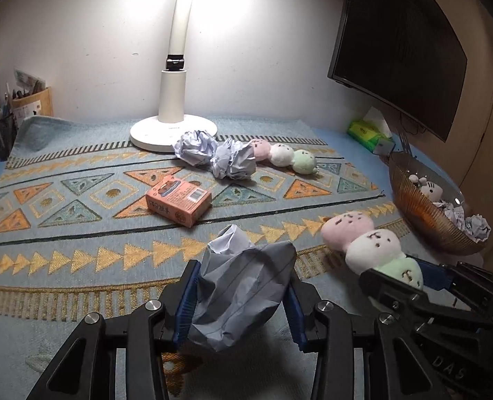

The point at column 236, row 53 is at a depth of 0.38 m.
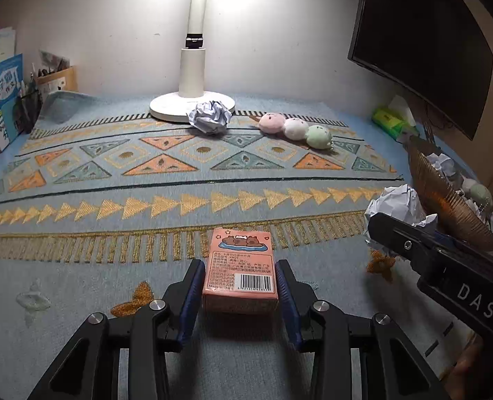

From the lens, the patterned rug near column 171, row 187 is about 0.20 m away.
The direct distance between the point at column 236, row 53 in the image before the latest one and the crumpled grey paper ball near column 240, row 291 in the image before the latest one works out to 0.46 m.
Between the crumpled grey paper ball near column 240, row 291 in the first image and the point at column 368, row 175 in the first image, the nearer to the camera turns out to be the crumpled grey paper ball near column 240, row 291 in the first image.
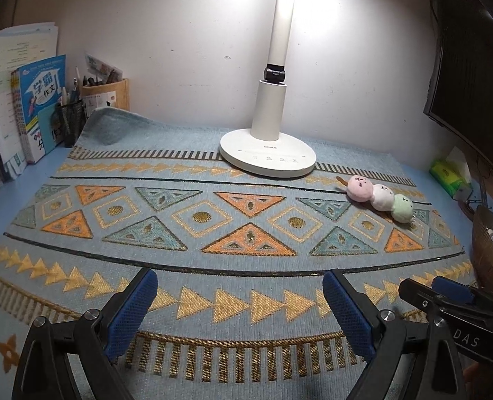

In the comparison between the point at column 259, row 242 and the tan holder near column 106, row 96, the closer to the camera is the point at column 259, row 242.
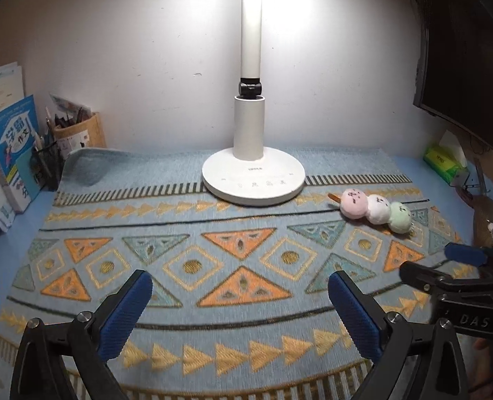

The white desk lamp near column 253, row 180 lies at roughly 0.29 m from the camera.
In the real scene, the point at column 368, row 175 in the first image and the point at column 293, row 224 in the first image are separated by 0.27 m, point to point.
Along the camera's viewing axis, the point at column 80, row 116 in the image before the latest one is 0.31 m out.
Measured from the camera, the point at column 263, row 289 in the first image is 0.09 m away.
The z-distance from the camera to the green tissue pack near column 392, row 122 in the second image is 0.47 m.
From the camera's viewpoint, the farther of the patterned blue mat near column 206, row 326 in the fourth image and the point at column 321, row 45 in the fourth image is the point at column 321, row 45 in the fourth image.
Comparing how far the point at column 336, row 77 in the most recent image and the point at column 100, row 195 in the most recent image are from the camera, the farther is the point at column 336, row 77 in the most recent image.
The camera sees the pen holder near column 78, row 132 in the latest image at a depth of 0.26 m.
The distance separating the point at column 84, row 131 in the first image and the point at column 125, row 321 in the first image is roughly 0.44 m.
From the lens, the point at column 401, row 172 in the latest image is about 0.38 m away.
